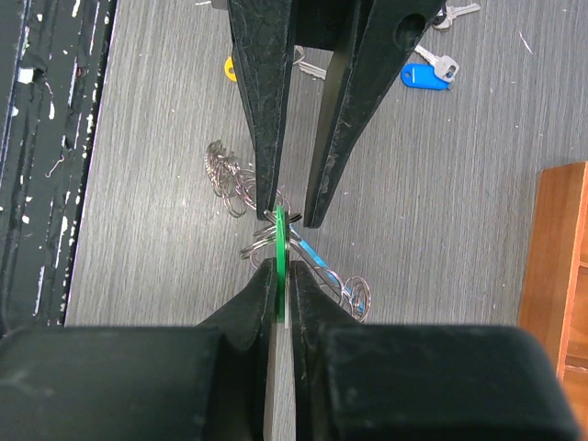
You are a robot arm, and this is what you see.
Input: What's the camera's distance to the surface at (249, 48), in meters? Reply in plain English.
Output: In camera coordinates, the surface at (249, 48) has a depth of 0.104 meters.
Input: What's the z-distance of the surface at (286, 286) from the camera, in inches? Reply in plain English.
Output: Seen from the camera, the surface at (286, 286) lies at a depth of 5.0 inches.
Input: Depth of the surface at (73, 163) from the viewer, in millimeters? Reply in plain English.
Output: The surface at (73, 163) sits 287 millimeters from the camera.
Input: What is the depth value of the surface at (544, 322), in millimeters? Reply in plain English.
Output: Measured from the camera, the surface at (544, 322) is 308 millimeters away.
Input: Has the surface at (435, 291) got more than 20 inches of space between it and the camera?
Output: No.
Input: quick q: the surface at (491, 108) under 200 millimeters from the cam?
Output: No.
